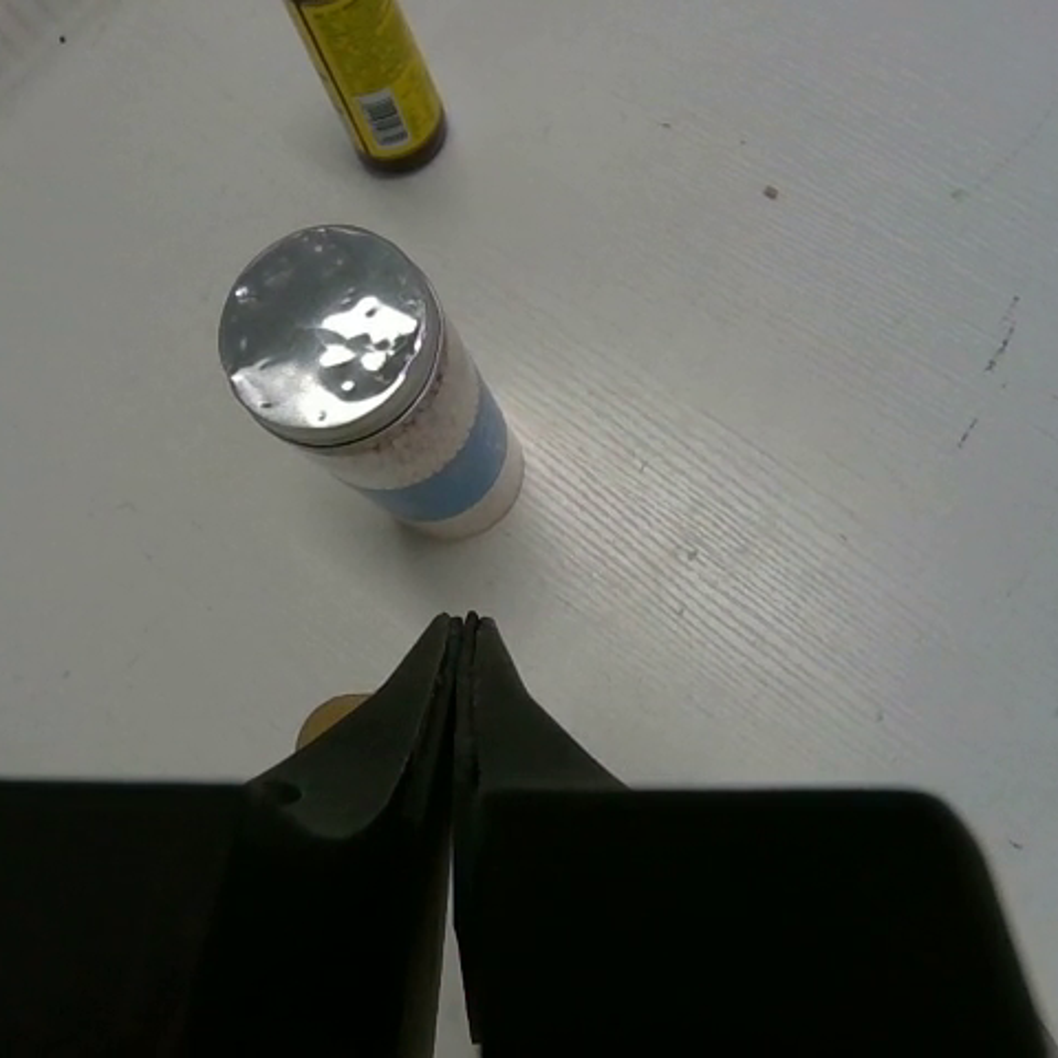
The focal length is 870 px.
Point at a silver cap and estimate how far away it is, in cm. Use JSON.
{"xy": [331, 320], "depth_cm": 22.0}
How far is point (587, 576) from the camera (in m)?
0.348
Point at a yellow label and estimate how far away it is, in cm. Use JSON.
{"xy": [360, 42], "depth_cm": 31.9}
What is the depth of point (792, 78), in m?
0.369
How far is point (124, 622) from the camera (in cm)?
38.1
